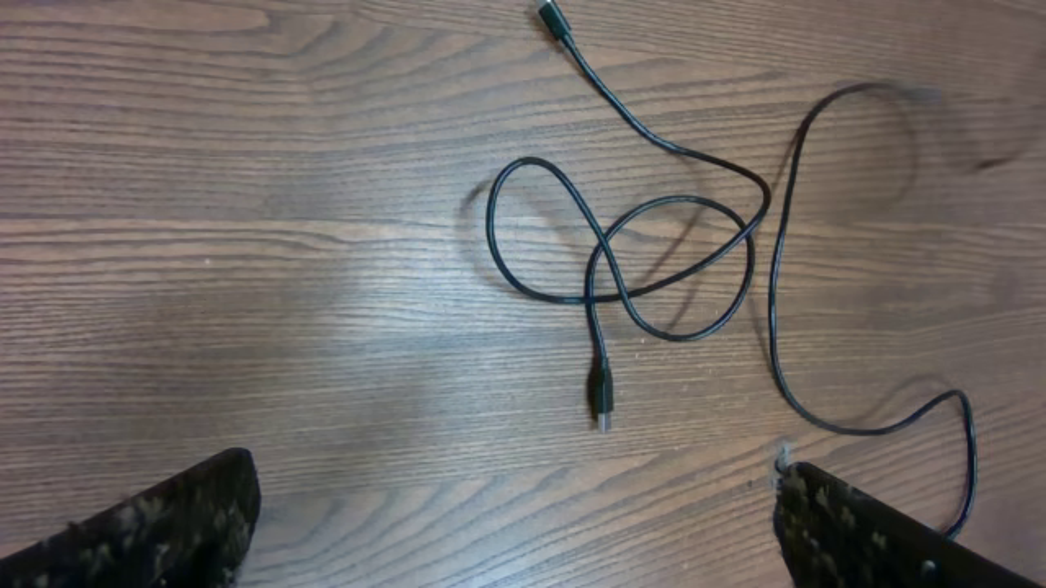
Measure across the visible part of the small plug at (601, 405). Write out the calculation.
Physical span ≈ 4.9 cm
Endpoints: (601, 360), (601, 432)
Span in the image = 432 - 360 = 72 px
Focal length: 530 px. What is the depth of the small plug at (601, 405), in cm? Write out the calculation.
Distance from the camera = focal length * physical span / span in the image = 530 * 4.9 / 72 = 36.1 cm
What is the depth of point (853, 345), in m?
0.427
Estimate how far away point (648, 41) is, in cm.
38.1
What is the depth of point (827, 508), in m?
0.081
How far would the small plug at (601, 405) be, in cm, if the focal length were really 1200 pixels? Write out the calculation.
Distance from the camera = focal length * physical span / span in the image = 1200 * 4.9 / 72 = 81.7 cm
